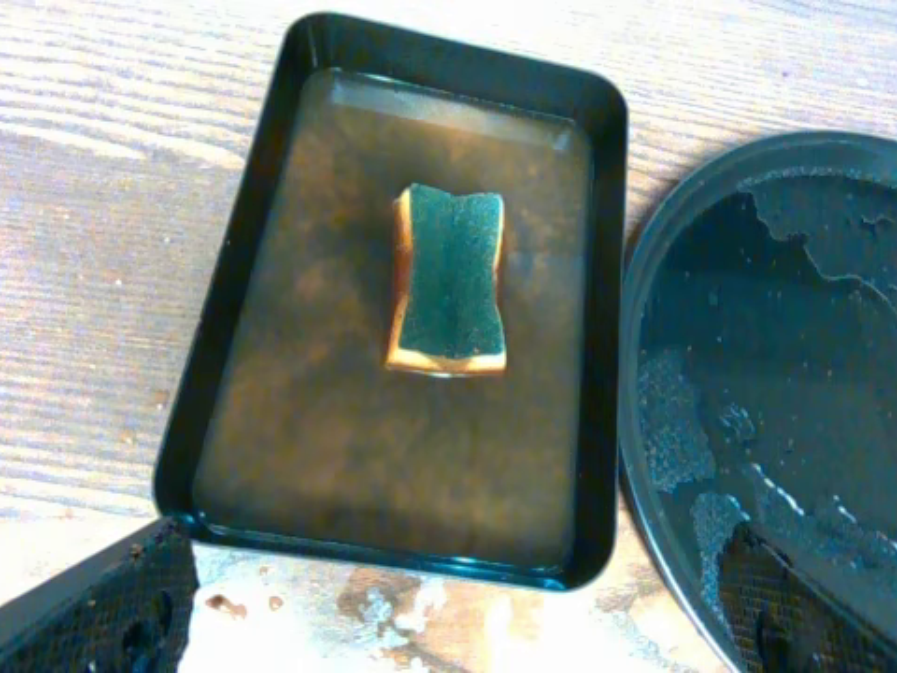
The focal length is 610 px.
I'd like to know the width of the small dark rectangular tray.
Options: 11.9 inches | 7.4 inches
7.4 inches
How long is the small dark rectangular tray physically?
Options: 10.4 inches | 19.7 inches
10.4 inches
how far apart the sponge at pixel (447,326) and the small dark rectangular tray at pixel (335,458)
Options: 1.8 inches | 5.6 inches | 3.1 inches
3.1 inches
